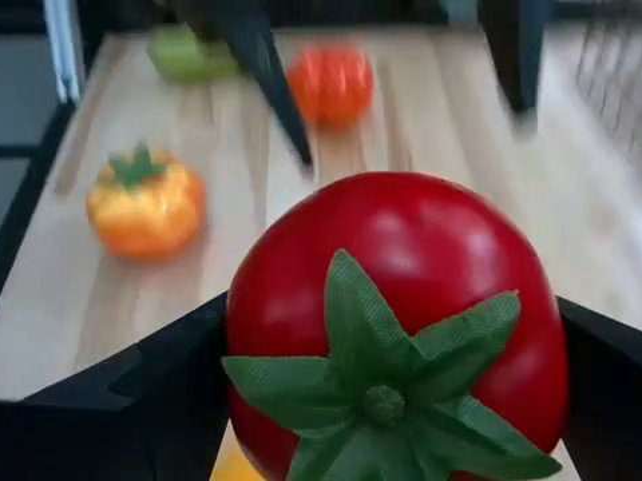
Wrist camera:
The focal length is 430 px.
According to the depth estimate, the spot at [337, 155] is 40.2 centimeters from the camera.
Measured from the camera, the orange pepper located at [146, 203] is 29.7 centimeters away.
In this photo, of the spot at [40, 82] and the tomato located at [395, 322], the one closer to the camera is the tomato located at [395, 322].
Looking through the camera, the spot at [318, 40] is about 50.5 centimeters away.
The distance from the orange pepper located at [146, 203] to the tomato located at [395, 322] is 26.6 centimeters.
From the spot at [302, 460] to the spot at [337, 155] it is 35.1 centimeters.
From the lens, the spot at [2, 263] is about 34.1 centimeters away.
